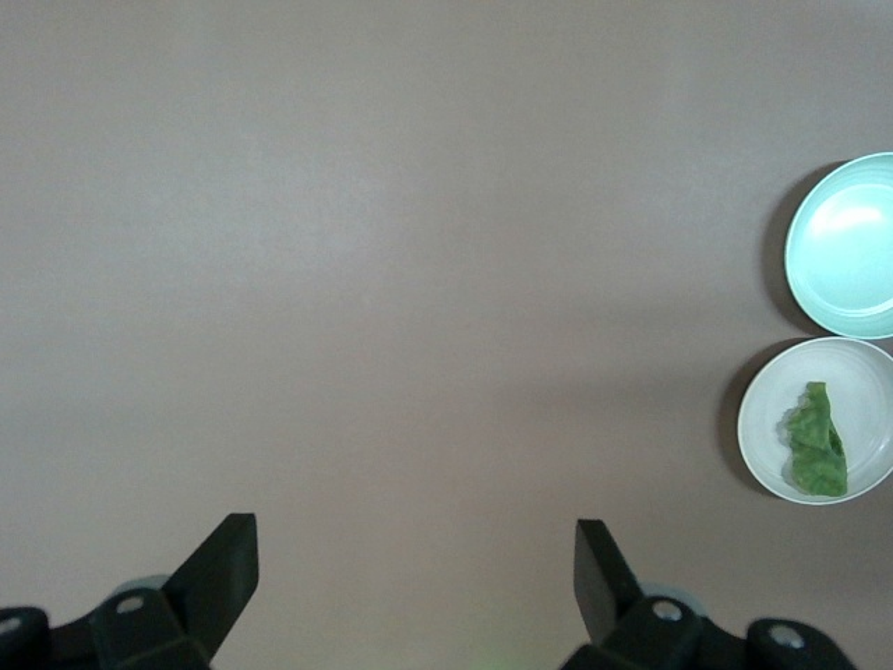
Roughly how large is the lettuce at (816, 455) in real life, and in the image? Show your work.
Real span ~ 13.1 cm
Edges: (808, 383), (821, 495)
Apparent span = sqrt((821 - 808)**2 + (495 - 383)**2) = 113 px
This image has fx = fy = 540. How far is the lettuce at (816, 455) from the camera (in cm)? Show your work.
Depth = focal length * real span / apparent span = 540 * 13.1 / 113 = 62.6 cm
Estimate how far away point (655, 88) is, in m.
0.58
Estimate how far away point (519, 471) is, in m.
0.65
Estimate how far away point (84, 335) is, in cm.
63.2
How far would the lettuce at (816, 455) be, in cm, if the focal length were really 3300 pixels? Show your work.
Depth = focal length * real span / apparent span = 3300 * 13.1 / 113 = 382.6 cm
